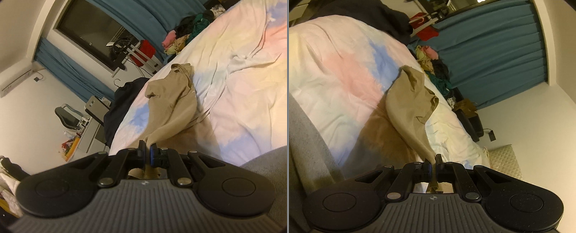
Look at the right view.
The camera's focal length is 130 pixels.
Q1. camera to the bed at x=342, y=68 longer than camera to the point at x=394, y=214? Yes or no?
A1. Yes.

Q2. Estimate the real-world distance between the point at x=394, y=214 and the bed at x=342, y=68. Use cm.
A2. 39.0 centimetres.

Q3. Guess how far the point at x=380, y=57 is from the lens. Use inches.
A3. 18.3 inches.

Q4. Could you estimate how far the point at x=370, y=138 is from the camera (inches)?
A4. 12.3 inches.

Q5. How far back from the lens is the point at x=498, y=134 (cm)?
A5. 188.5 centimetres.

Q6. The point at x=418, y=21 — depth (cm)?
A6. 104.0 centimetres.

